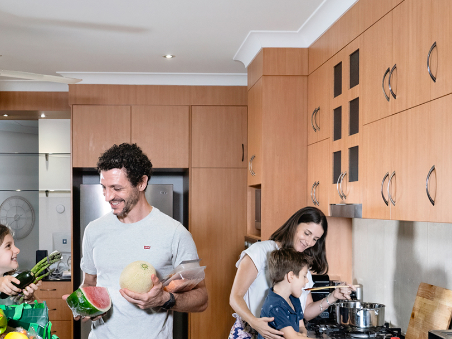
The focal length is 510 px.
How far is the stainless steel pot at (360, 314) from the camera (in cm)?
253.1
